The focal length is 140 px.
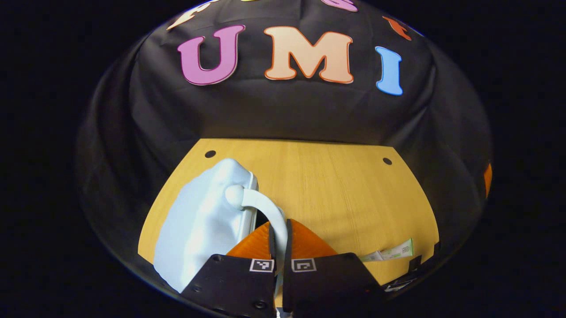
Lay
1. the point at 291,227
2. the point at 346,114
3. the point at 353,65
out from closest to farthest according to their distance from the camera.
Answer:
the point at 291,227, the point at 353,65, the point at 346,114

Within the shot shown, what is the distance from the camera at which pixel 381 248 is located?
0.250m

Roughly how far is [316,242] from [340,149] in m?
0.582

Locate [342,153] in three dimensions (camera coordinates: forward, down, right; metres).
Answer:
(0.583, -0.043, 0.265)

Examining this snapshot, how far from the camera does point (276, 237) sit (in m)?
0.112

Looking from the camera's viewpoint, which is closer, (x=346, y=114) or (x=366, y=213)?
(x=366, y=213)

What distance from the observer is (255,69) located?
0.401 metres

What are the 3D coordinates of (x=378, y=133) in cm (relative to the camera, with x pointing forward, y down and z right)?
(55.7, -15.3, 46.2)

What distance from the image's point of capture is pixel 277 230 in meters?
0.117

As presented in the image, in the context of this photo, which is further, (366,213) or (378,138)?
(378,138)

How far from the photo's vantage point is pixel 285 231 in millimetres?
116

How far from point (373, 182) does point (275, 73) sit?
0.577 m

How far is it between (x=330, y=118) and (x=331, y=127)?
0.049 metres

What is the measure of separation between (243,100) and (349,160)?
516 mm

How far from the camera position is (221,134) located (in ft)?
2.085

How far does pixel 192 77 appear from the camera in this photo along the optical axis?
0.398 m

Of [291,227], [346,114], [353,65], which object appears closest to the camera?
[291,227]

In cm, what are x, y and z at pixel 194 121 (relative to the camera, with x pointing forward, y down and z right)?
(56.6, -22.2, -42.4)

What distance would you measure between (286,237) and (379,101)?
61.7 cm

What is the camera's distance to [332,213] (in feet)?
1.191

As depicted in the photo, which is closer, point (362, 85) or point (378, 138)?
point (362, 85)

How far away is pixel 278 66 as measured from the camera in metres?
0.390

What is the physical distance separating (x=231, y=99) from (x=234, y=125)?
0.142 metres
